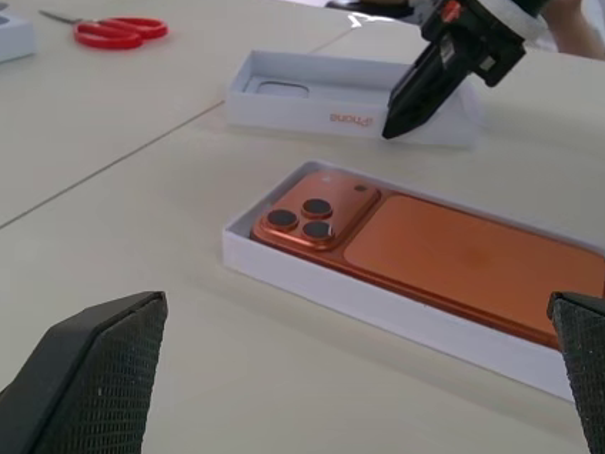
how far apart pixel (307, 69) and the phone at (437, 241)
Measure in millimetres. 271
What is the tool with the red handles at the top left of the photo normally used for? It is used for cutting things such as paper or tape.
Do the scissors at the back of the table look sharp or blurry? Slightly blurry
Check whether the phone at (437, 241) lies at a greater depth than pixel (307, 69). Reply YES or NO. NO.
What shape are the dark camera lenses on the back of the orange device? Round
